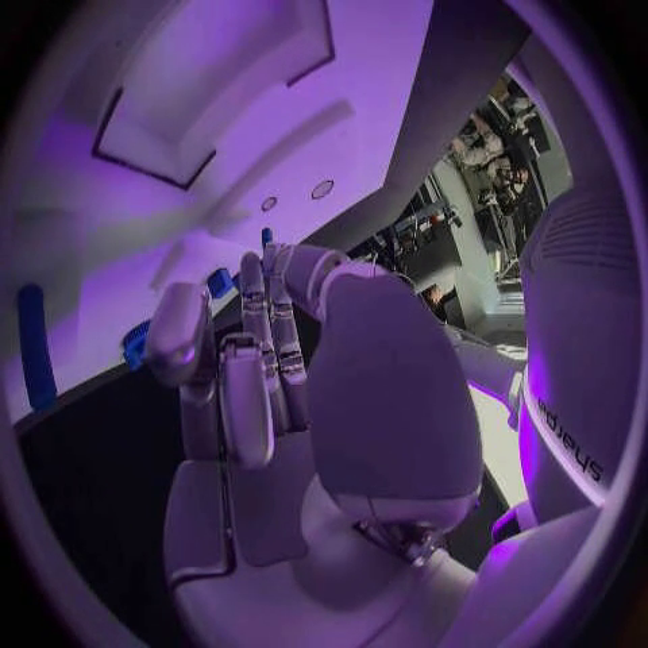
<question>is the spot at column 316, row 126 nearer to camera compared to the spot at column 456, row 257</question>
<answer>yep</answer>
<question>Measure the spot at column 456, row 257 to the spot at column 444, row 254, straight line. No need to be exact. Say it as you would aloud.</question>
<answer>four inches</answer>
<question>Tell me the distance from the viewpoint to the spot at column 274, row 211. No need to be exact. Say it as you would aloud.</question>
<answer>five inches</answer>
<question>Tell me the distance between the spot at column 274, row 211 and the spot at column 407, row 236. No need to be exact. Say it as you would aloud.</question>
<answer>sixty inches</answer>
